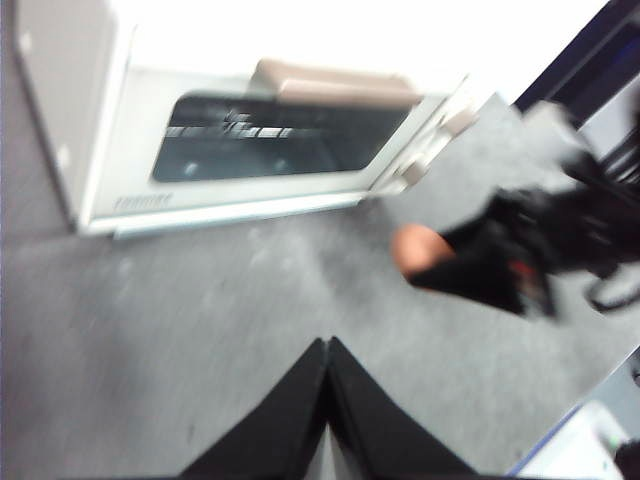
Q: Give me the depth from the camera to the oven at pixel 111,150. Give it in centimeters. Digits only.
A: 27.6
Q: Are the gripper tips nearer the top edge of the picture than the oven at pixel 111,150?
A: no
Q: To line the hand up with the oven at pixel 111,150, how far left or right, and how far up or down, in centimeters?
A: left 13.2, then up 2.5
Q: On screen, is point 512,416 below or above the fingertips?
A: below
